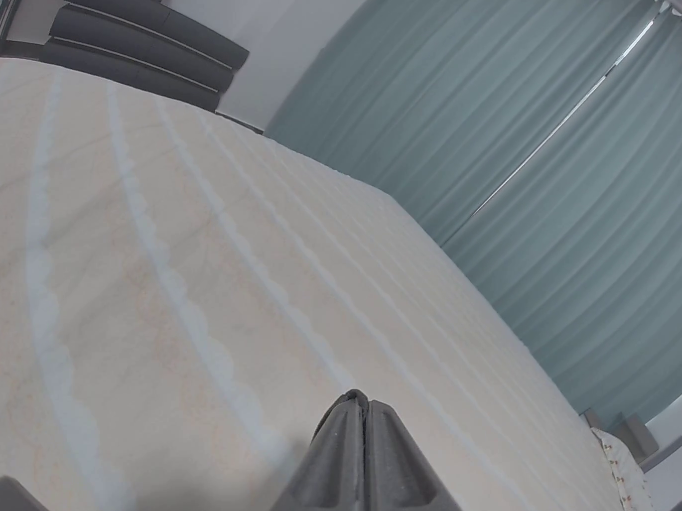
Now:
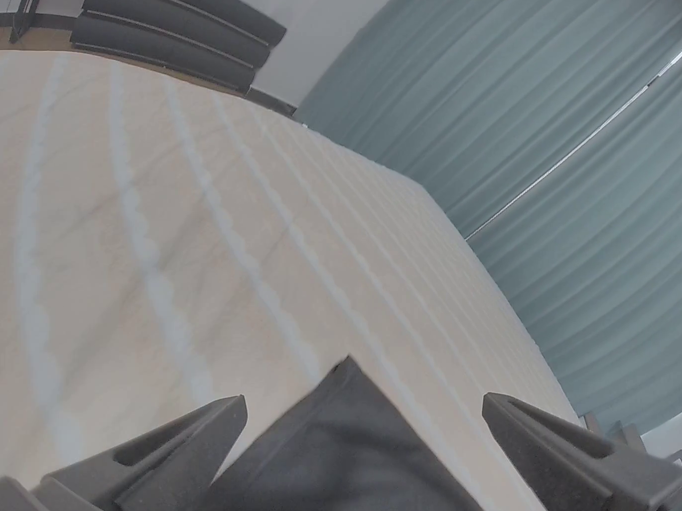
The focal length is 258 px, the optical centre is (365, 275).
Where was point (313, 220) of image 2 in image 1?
[250, 211]
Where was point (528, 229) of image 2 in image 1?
[504, 229]
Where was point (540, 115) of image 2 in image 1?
[504, 115]
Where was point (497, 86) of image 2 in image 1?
[460, 92]
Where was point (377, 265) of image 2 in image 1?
[331, 259]
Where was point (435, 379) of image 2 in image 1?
[408, 387]
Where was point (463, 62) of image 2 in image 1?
[424, 71]
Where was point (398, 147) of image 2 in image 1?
[367, 160]
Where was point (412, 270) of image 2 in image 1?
[376, 267]
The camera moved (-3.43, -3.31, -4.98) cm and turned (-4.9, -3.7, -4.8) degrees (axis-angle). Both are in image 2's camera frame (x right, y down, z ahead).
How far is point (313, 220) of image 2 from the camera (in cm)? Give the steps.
Match in image 1: (250, 211)
Lens distortion: too large to triangulate
Estimated depth ≈ 30.6 cm
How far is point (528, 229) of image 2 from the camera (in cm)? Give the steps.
Match in image 1: (504, 229)
Lens distortion: too large to triangulate
Estimated depth ≈ 120.2 cm
